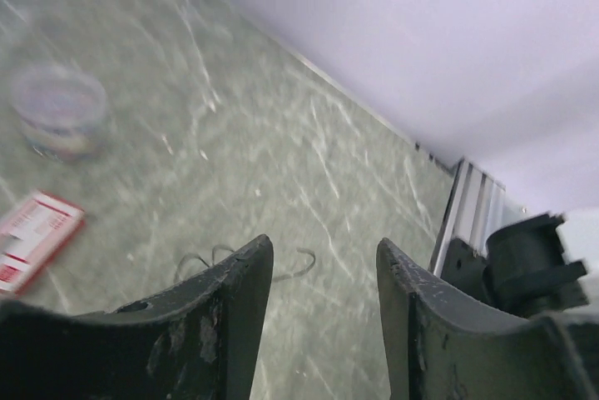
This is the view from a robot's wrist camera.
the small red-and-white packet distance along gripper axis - 6.5 centimetres
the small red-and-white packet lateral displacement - Left: 20.5 centimetres
